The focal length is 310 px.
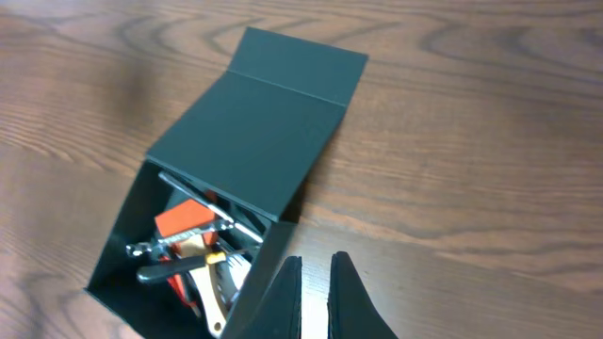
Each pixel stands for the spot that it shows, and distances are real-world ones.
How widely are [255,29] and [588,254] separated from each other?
49.5 centimetres

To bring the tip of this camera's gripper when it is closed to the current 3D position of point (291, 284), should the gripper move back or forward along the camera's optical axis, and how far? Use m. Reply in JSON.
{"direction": "back", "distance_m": 0.021}

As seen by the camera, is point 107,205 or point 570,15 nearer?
point 570,15

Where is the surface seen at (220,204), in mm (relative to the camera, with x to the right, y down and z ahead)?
(-107, 51, 423)

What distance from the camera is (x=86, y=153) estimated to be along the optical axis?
52.5 centimetres

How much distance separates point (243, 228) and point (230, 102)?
175 millimetres

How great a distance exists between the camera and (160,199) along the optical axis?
433mm

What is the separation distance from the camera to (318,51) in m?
0.432

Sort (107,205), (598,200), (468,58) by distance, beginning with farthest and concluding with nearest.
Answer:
(107,205) → (468,58) → (598,200)

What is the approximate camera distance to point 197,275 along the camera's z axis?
38.1 centimetres

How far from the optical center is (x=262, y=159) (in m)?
0.365

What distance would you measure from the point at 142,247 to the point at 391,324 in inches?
12.94

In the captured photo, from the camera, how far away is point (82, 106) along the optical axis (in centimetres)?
55.0

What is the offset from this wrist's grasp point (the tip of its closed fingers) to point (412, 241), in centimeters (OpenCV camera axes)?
(13.1, 5.0, 25.8)

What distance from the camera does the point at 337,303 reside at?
7.1 cm

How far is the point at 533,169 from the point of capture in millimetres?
331

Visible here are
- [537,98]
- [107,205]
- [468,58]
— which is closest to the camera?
[537,98]

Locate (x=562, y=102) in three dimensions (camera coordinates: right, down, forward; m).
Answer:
(0.292, -0.073, 0.335)

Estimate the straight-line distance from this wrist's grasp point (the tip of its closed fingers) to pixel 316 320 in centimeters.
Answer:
31.1

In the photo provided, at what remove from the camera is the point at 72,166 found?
0.530 m

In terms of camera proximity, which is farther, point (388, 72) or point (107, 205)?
point (107, 205)

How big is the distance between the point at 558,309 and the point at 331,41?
1.326 ft

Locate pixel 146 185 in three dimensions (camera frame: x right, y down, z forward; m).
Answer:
(-0.200, 0.024, 0.401)

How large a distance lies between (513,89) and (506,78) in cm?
1.6

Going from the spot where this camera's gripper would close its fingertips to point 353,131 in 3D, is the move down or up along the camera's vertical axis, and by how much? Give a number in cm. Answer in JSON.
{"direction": "up", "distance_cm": 8.2}

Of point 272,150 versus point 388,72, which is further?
point 388,72

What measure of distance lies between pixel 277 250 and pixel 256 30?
0.329 m
